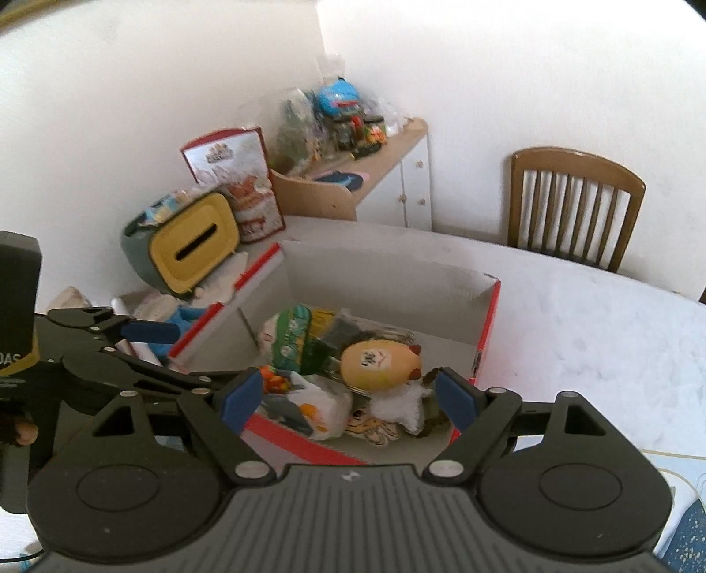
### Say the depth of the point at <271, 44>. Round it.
approximately 74 cm

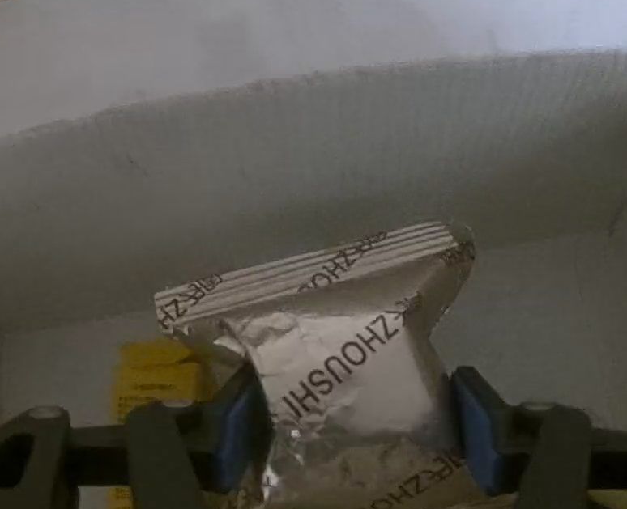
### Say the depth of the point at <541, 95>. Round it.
approximately 16 cm

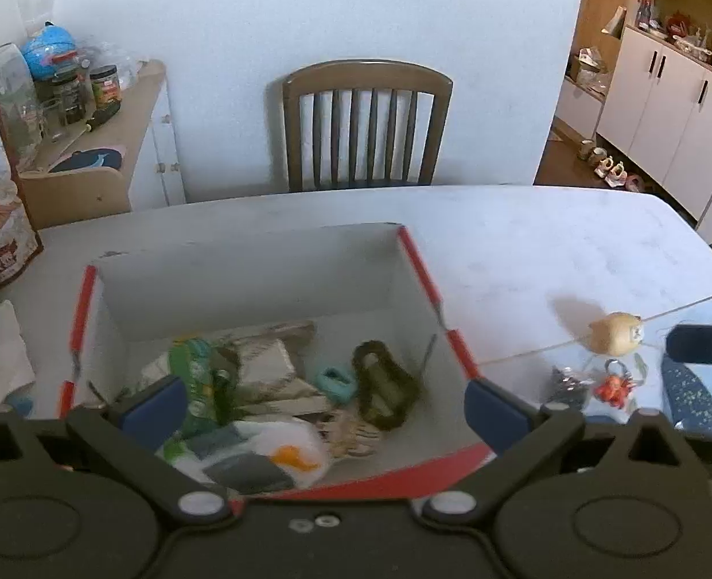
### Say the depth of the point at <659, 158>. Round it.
approximately 194 cm

